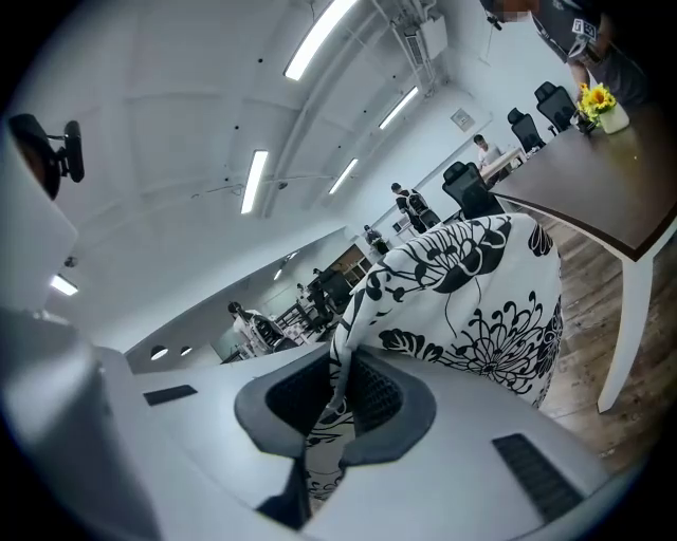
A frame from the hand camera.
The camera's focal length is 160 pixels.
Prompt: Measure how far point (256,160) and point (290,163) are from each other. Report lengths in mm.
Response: Looks like 1372 millimeters.

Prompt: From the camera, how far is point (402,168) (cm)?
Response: Close to 426.3 centimeters.

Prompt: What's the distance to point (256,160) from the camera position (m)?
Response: It's 1.796 meters away.

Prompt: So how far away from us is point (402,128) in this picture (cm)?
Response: It's roughly 362.7 centimeters from the lens.

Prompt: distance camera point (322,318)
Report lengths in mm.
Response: Depth: 3046 millimeters.

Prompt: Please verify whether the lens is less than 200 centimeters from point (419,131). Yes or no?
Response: no

